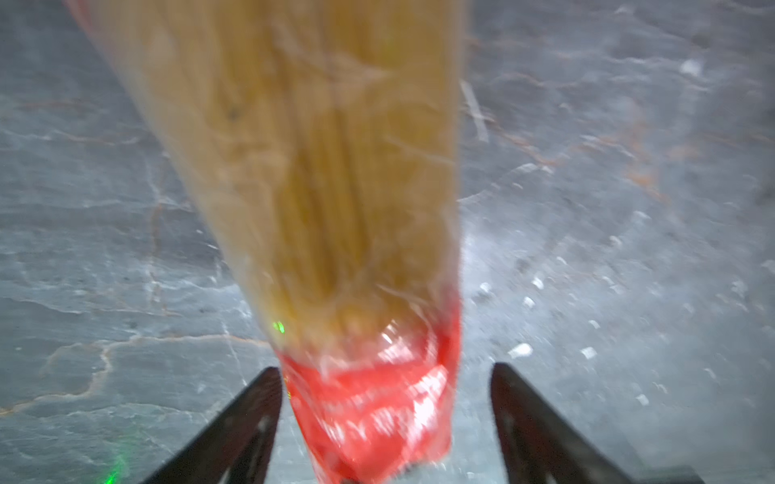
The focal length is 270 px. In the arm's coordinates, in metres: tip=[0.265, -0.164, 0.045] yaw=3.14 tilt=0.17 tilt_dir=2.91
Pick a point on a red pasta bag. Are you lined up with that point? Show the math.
Red pasta bag: pixel (369, 409)
Going straight down, the gripper lands at: (385, 386)
Error right in the picture ≈ -0.006 m
Error up in the picture ≈ -0.003 m
Picture right, in the arm's axes = (cos(yaw), sin(yaw)) = (cos(3.14), sin(3.14)) = (-1.000, 0.002)
Picture up, in the arm's axes = (-sin(yaw), cos(yaw)) = (-0.002, -1.000)
Move = error right × picture right + error up × picture up = -0.006 × (-1.000, 0.002) + (-0.003) × (-0.002, -1.000) = (0.006, 0.003) m
New position = tip + move = (0.265, -0.164) + (0.006, 0.003) = (0.271, -0.161) m
Distance to move = √(0.006² + 0.003²) = 0.007 m
Lined up (within 0.02 m)? 0.007 < 0.02, so yes
